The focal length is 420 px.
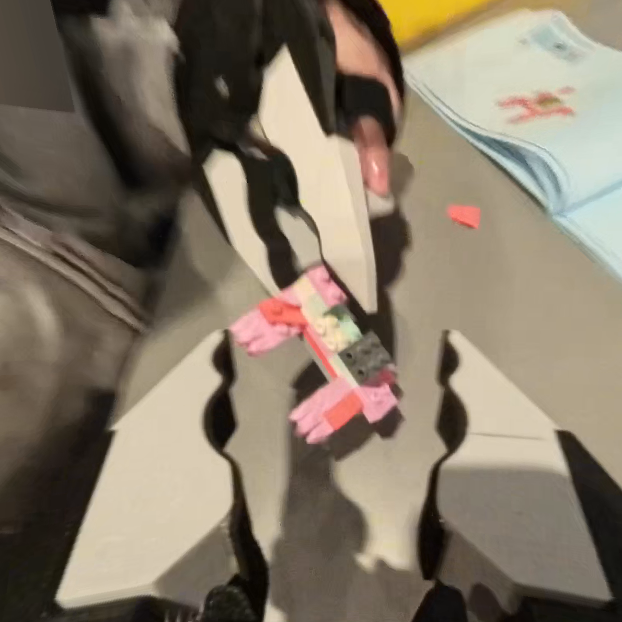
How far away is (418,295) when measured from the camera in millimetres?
244

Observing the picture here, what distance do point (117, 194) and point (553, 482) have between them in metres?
0.325

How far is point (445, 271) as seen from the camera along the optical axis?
25.0 centimetres

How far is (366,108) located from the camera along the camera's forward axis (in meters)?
0.186

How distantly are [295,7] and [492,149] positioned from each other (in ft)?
0.578

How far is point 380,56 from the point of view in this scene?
0.233 metres

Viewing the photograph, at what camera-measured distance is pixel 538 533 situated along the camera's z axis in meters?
0.062

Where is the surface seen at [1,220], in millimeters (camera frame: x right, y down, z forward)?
(-136, -37, 204)

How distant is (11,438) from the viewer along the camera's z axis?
0.650 feet

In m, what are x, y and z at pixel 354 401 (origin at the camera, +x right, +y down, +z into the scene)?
(0.018, 0.038, 0.165)

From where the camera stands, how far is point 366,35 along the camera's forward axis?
0.746 ft

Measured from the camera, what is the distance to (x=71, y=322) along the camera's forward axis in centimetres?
22.4

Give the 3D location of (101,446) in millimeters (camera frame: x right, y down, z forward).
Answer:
(-43, 29, 87)

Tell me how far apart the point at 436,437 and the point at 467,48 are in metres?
0.323

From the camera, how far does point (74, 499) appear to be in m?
0.074
